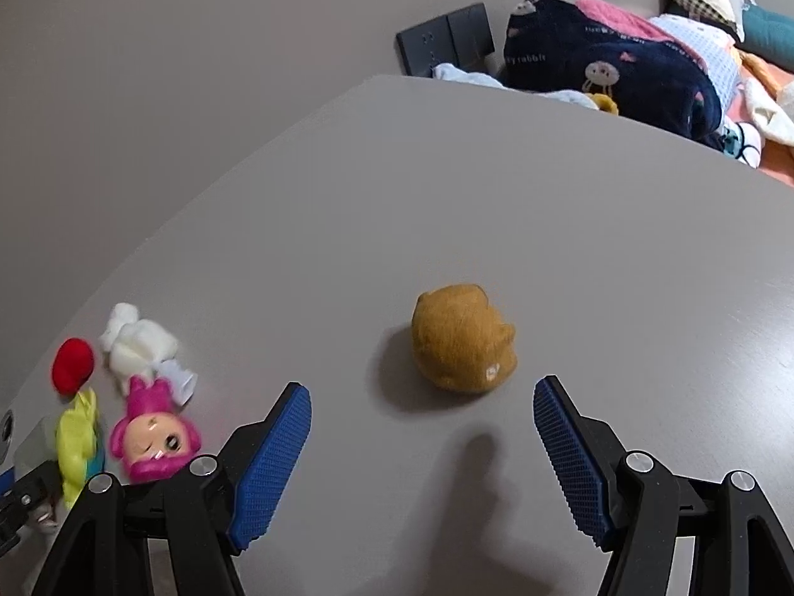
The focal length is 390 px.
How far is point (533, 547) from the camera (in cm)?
10.7
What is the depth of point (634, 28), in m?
0.41
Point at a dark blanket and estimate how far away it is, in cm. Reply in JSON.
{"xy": [599, 53], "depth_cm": 37.7}
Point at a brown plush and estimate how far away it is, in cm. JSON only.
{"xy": [463, 340], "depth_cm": 13.5}
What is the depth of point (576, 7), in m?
0.40
